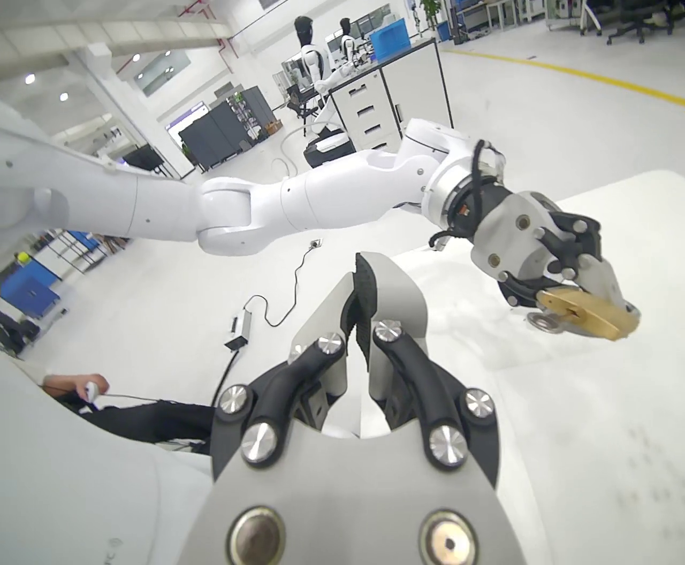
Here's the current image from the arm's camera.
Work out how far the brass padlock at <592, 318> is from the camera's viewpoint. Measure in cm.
13.8 cm
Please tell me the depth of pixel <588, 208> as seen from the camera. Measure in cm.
42.2 cm
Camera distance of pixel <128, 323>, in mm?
2763 mm
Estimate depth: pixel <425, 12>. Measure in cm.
462.6 cm
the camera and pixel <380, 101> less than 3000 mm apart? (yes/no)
Yes
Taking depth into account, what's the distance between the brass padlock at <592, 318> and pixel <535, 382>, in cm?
20.4 cm
